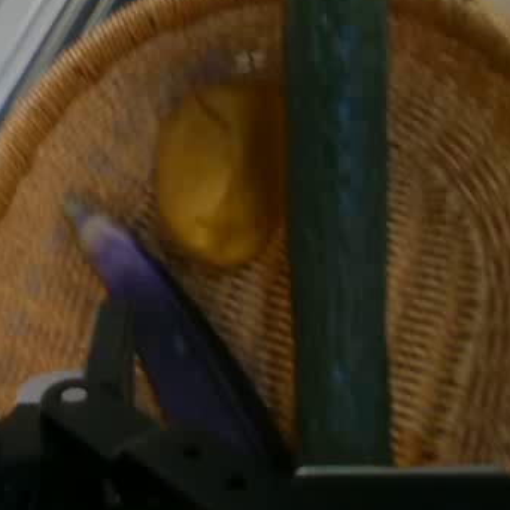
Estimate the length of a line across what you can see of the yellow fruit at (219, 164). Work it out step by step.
Physical span ~ 7.9 cm
Edge pixels: (219, 85), (219, 264)
Span in pixels = 264 - 85 = 179 px
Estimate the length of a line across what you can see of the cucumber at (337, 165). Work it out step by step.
Physical span ~ 3.5 cm
Edge pixels: (286, 166), (386, 165)
Span in pixels = sqrt((386 - 286)**2 + (166 - 165)**2) = 100 px
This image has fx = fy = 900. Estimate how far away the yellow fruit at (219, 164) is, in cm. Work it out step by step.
Depth = focal length * physical span / span in pixels = 900 * 7.9 / 179 = 39.7 cm
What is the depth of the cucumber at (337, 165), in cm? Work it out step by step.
Depth = focal length * physical span / span in pixels = 900 * 3.5 / 100 = 31.5 cm
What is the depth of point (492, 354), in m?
0.371
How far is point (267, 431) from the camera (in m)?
0.368
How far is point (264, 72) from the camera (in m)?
0.435
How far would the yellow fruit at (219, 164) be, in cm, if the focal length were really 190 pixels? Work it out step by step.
Depth = focal length * physical span / span in pixels = 190 * 7.9 / 179 = 8.4 cm
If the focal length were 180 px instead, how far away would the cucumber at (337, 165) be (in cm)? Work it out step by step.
Depth = focal length * physical span / span in pixels = 180 * 3.5 / 100 = 6.3 cm
